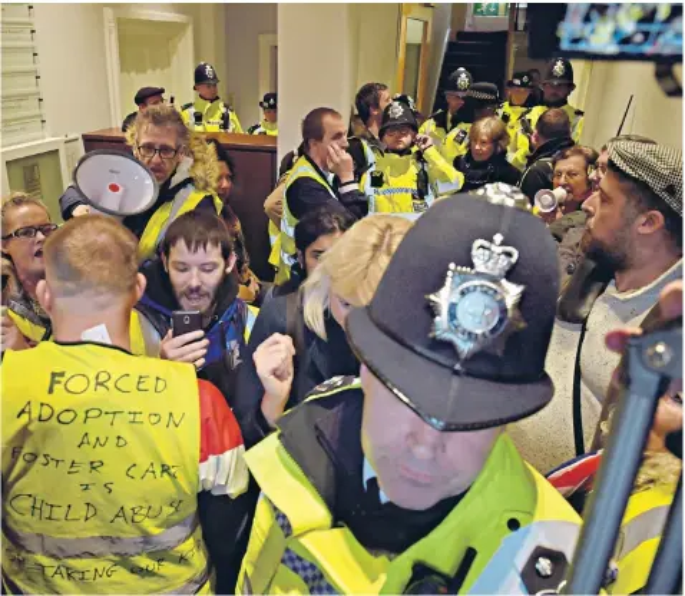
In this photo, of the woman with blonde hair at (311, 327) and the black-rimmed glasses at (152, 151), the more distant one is the black-rimmed glasses.
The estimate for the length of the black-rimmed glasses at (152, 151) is 0.1 m.
